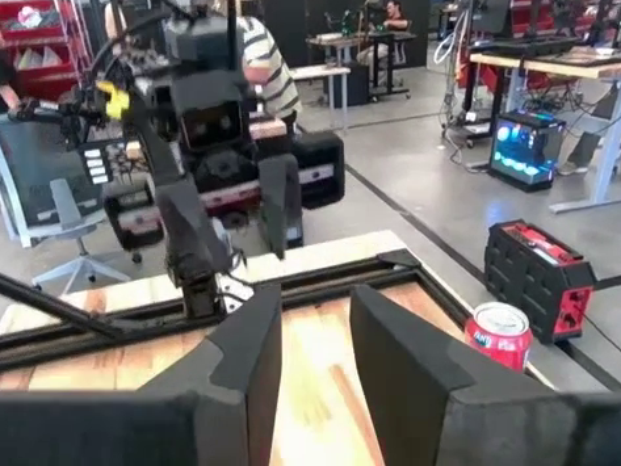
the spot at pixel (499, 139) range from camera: 361 cm
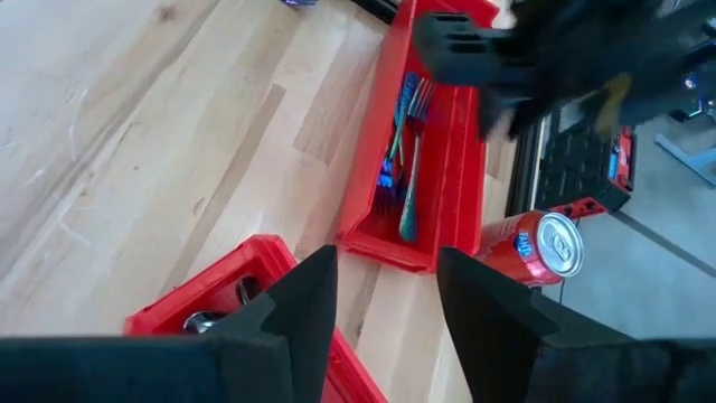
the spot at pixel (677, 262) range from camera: 222 cm
